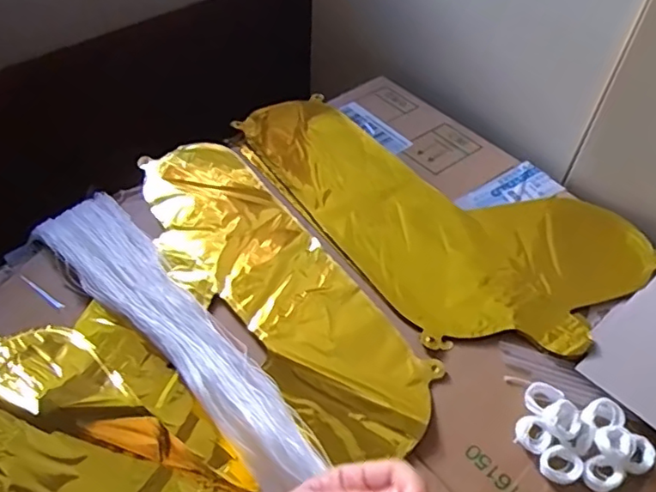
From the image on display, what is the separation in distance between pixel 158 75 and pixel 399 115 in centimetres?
46.2

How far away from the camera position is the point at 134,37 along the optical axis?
2.898ft

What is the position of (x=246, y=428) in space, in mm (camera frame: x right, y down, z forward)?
(-54, 122, 392)

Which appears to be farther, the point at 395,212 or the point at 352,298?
the point at 395,212

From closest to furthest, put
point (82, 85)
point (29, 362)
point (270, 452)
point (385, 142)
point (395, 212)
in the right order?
point (270, 452), point (29, 362), point (395, 212), point (385, 142), point (82, 85)

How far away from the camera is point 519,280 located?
0.531 meters

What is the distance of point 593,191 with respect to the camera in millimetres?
641

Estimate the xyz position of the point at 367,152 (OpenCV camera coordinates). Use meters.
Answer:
(0.041, -0.100, 0.634)

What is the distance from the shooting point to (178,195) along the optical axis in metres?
0.578

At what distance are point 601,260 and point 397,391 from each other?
0.788ft

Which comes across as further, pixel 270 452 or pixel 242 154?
pixel 242 154

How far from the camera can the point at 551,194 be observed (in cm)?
62.4

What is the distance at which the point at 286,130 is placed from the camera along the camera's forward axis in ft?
2.168

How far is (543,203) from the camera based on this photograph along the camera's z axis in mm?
613

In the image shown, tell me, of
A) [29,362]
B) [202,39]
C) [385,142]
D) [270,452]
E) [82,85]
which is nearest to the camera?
[270,452]

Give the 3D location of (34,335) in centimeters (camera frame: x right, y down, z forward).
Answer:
(-24.4, 7.4, 47.5)

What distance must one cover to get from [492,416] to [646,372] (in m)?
0.130

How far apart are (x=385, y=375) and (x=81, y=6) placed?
728mm

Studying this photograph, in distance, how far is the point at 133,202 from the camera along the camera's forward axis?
0.577 meters

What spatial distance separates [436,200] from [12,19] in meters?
0.601

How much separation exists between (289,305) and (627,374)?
0.267m

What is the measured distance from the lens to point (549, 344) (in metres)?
0.485

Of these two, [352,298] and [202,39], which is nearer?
[352,298]
